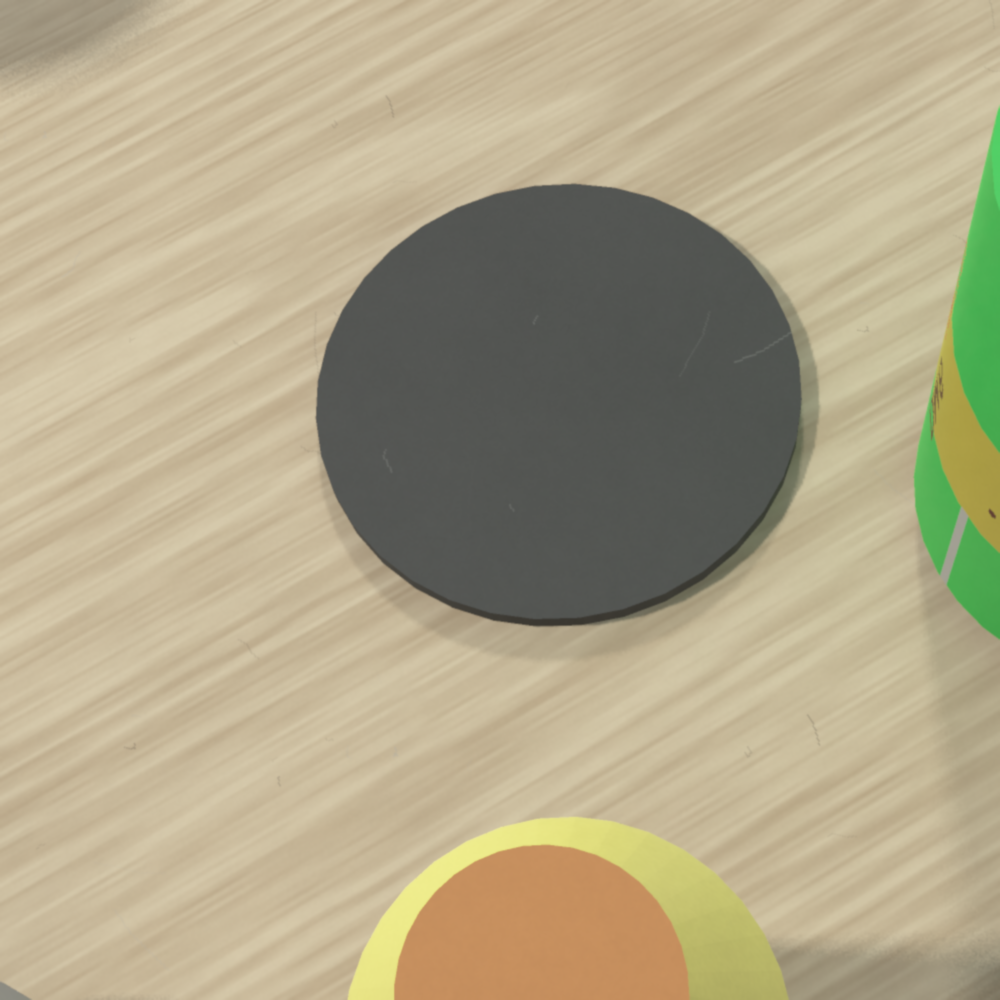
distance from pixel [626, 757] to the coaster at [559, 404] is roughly 67 mm
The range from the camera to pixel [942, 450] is 292 mm.
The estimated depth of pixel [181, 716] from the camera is 329 mm.
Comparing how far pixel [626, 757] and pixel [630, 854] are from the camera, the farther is pixel [626, 757].
